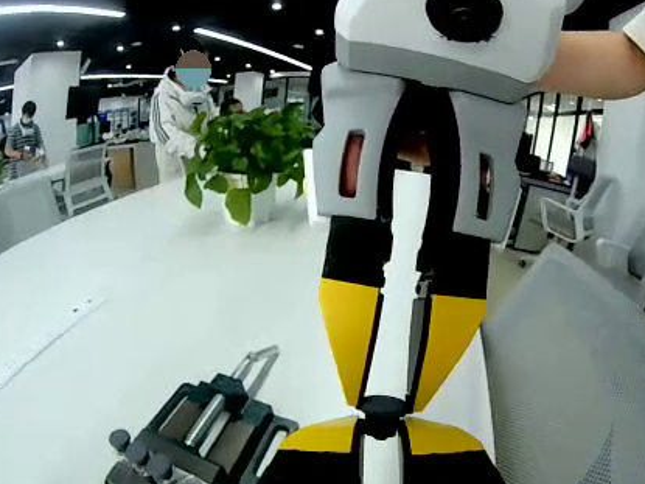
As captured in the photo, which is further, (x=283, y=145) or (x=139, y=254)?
(x=283, y=145)

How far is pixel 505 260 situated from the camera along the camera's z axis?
7.998 feet

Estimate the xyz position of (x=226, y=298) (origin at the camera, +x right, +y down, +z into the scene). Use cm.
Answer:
(-14.9, 8.2, 48.3)

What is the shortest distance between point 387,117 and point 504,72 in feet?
0.153

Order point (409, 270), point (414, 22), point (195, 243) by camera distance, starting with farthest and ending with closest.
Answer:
point (195, 243), point (409, 270), point (414, 22)

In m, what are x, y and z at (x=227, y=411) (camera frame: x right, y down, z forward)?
(-0.089, 0.146, 0.256)

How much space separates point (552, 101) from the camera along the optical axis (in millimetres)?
4159

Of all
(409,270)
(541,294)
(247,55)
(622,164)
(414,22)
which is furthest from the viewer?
(247,55)

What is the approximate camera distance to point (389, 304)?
48.2 cm

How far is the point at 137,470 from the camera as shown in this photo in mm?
163

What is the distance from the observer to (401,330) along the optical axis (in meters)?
0.420

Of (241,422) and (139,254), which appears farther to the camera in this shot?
(139,254)

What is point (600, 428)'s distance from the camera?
0.161 meters

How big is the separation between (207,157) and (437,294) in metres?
0.707

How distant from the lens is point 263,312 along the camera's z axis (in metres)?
0.452

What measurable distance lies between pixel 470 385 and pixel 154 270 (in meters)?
0.552

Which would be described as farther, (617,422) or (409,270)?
(409,270)

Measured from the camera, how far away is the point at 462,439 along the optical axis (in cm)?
7.8

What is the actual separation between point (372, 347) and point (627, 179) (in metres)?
2.399

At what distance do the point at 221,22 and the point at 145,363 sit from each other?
5.329 m

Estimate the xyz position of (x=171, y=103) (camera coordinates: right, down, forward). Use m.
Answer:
(-0.694, -0.628, 1.280)

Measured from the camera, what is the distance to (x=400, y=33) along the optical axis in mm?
87

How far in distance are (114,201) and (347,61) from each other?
122.8 cm
